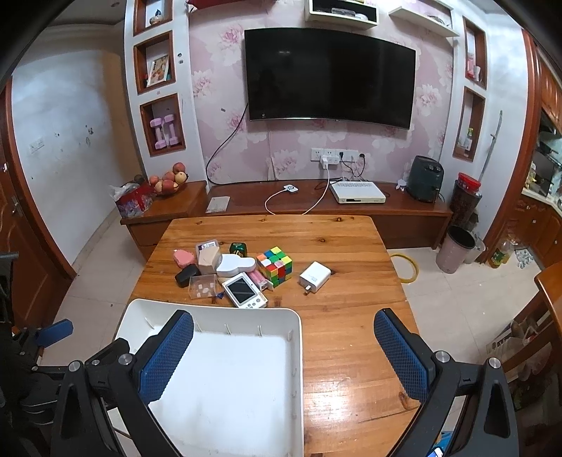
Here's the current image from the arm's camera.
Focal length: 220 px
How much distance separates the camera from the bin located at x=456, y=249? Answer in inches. 44.0 in.
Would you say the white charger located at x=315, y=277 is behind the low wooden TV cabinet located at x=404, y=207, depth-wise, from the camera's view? No.
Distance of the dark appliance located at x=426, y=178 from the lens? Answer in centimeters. 117.0 cm.
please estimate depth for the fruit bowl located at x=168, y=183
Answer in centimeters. 109.7 cm.
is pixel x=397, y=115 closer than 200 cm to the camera Yes.
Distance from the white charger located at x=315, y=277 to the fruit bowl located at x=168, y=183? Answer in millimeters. 1084 mm.
